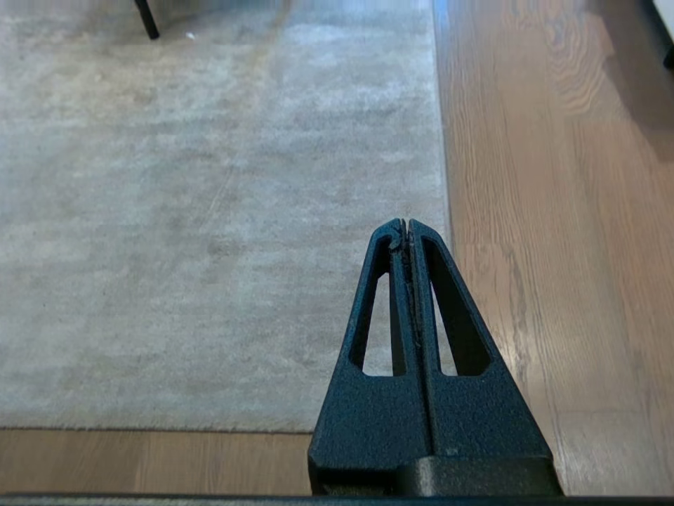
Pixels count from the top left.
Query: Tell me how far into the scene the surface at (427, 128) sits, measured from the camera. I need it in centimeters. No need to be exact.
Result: The depth is 98 centimeters.
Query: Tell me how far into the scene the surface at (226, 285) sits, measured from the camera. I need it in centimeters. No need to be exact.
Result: The depth is 84 centimeters.
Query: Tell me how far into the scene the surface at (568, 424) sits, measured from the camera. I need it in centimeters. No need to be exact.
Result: The depth is 65 centimeters.
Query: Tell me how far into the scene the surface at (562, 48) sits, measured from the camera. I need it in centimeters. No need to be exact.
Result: The depth is 107 centimeters.
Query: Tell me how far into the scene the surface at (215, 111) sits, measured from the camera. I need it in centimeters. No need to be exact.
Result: The depth is 108 centimeters.
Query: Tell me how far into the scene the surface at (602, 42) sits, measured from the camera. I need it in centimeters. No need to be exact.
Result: The depth is 107 centimeters.
